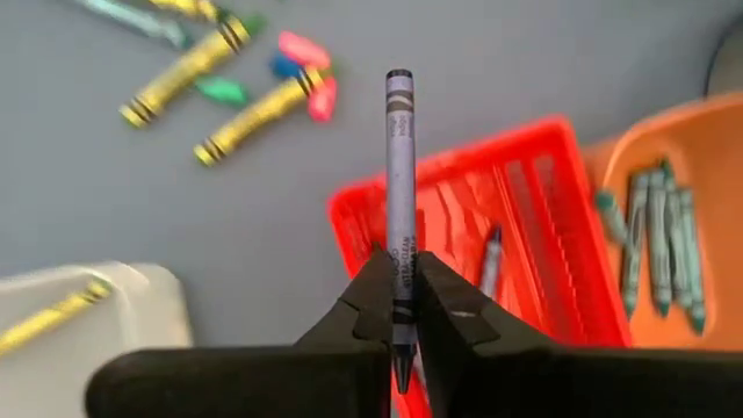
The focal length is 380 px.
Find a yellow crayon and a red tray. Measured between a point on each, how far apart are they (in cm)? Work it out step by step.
Yellow crayon: at (293, 92), depth ≈ 19.9 cm
Red tray: at (509, 180), depth ≈ 21.9 cm
Difference in the image plane ≈ 12.9 cm
Depth difference = 21.9 − 19.9 = 2.0 cm
Straight-line distance = √(difference in the image plane² + depth difference²) = √(12.9² + 2.0²) = 13.1 cm
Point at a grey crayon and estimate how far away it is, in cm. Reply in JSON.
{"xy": [401, 127], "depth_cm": 11.3}
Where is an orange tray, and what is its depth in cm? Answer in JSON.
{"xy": [692, 134], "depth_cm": 21.4}
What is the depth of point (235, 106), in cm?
20.7
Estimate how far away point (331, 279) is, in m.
0.217
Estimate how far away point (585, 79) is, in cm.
22.5
